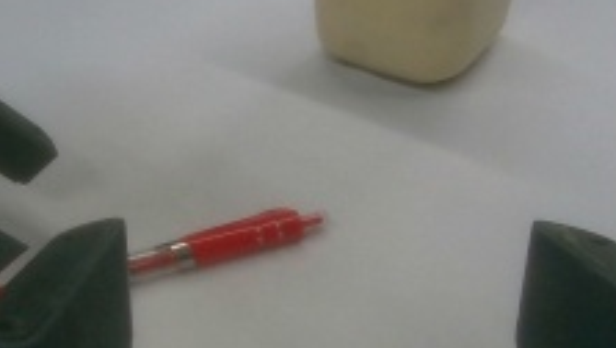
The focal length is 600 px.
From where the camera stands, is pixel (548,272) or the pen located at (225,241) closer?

Pixel (548,272)

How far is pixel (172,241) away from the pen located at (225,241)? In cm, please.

2.0 cm

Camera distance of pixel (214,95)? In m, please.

0.314 m

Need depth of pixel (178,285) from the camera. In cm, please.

21.8 cm

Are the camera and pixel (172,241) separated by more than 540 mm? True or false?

False

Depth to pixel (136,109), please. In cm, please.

30.6 cm

